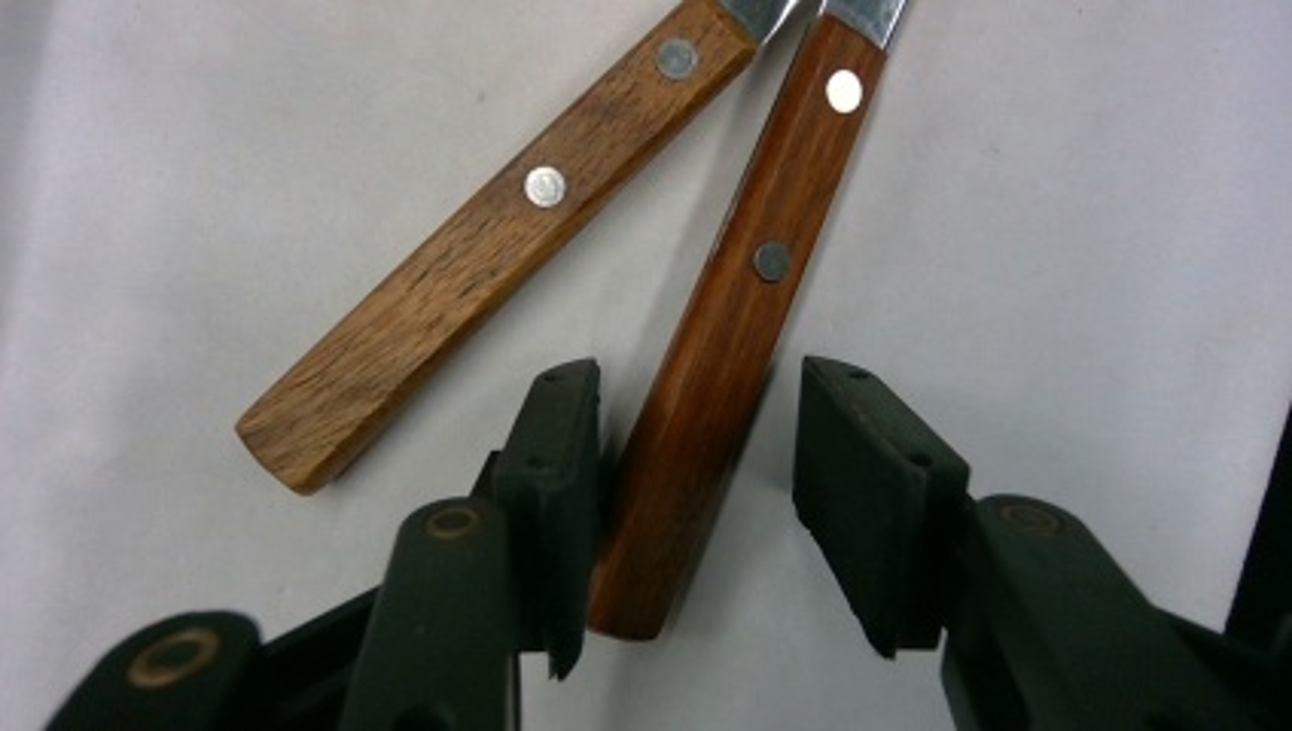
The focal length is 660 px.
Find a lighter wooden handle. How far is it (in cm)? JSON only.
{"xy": [504, 248], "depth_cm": 9.7}
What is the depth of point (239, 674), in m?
0.050
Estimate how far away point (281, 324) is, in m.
0.109
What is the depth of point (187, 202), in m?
0.109
